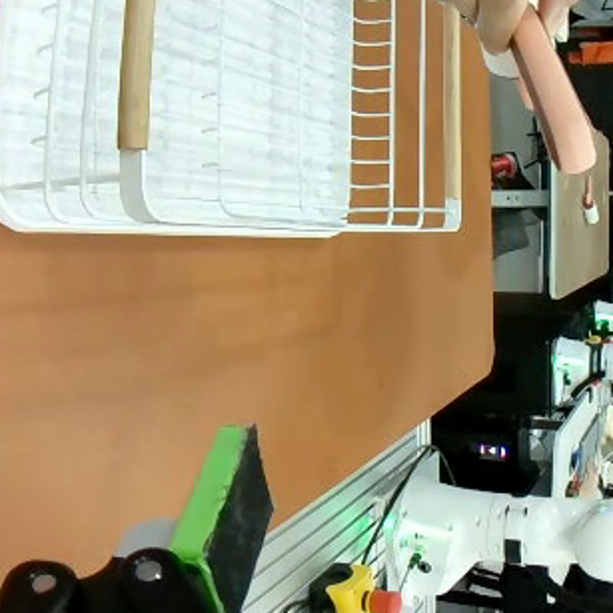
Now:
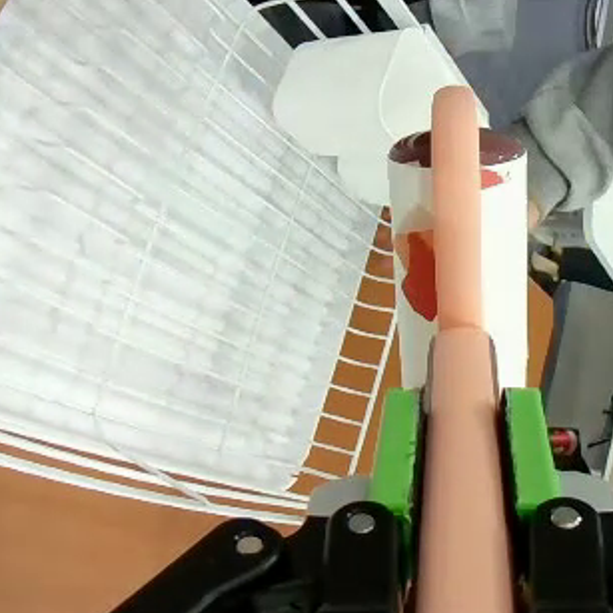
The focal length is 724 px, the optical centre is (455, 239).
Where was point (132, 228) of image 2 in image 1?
[195, 52]
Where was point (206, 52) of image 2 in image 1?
out of view
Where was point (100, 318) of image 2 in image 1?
[191, 129]
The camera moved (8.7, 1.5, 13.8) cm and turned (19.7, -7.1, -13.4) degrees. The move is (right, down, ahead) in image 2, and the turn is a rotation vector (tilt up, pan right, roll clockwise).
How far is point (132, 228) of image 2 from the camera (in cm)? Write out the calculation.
Same point in image 1: (195, 52)
Lens distortion: too large to triangulate
Depth ~ 42.3 cm
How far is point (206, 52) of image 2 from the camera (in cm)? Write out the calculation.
Same point in image 1: out of view, so can't triangulate
Depth ~ 46.7 cm
